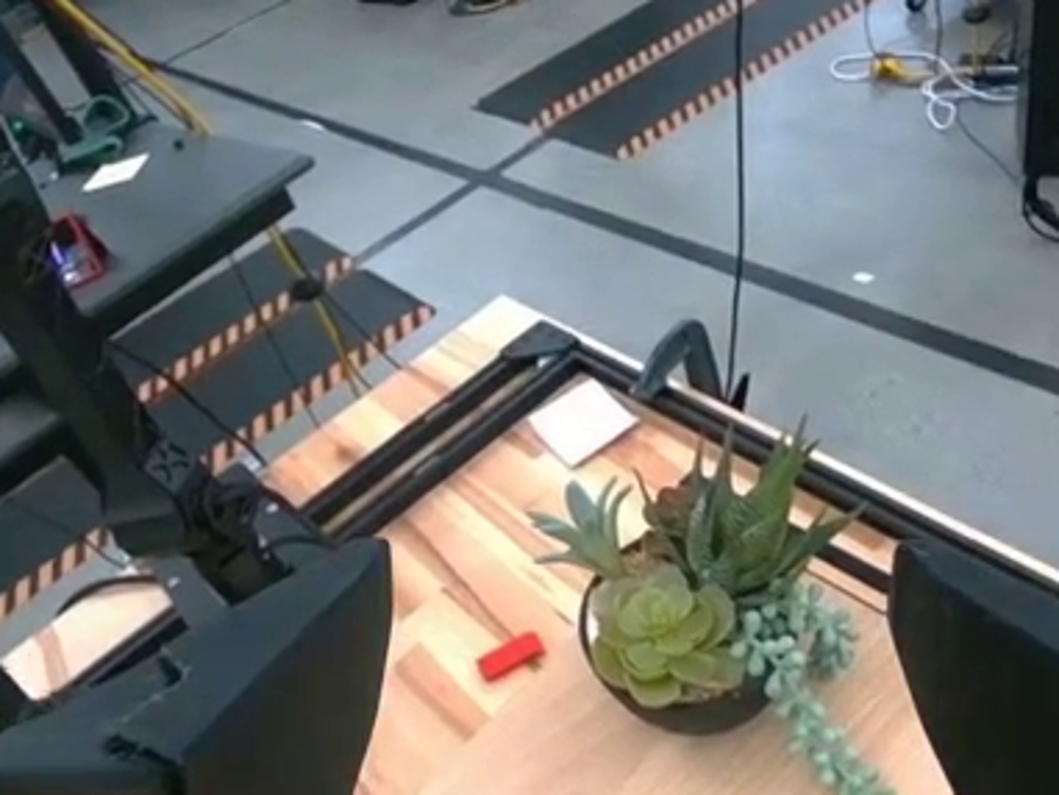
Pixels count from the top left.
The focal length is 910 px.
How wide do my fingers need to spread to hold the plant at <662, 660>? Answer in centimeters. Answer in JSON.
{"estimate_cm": 6.3}

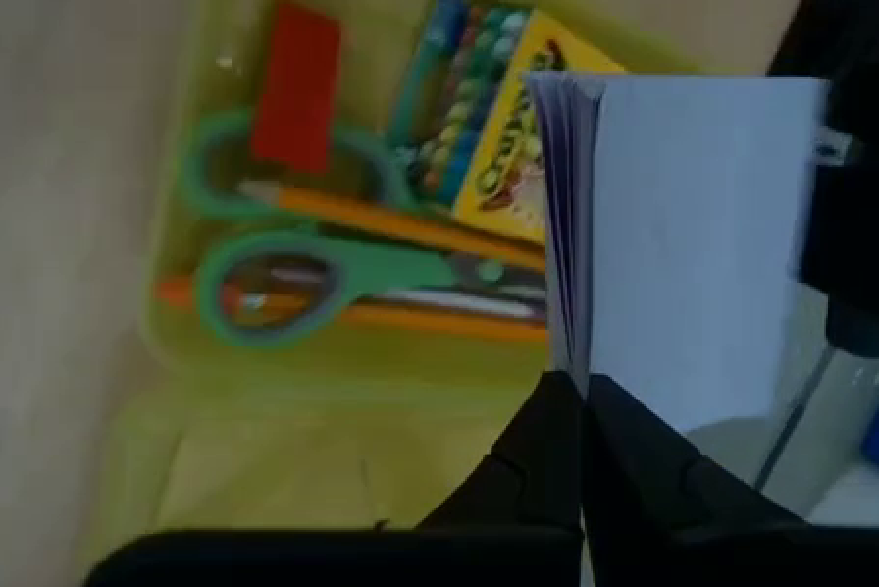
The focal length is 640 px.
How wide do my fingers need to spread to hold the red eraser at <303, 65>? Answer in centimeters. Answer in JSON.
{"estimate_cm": 2.1}

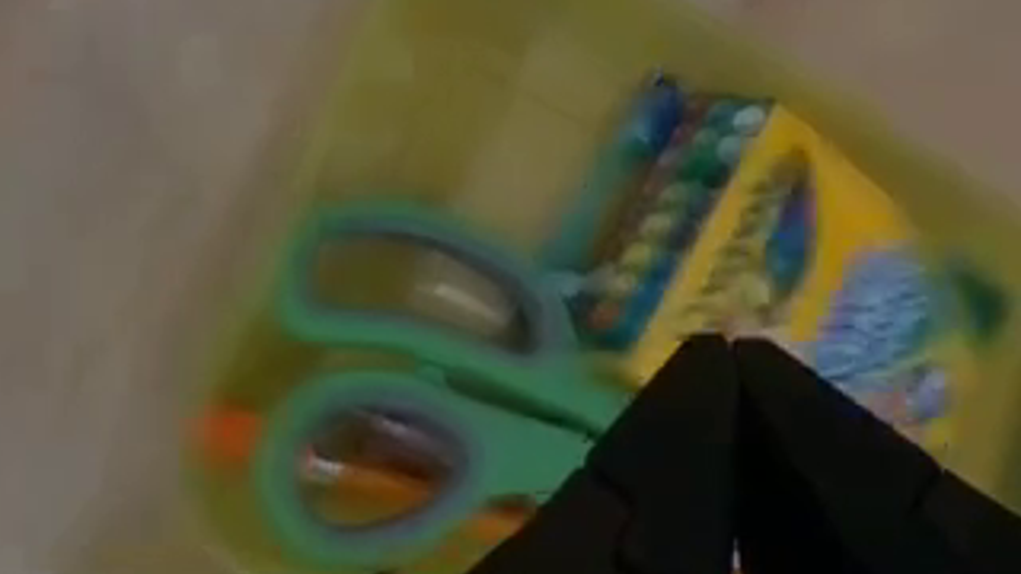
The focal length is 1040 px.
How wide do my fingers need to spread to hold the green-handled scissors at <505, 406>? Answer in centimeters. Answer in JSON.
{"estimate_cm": 7.5}

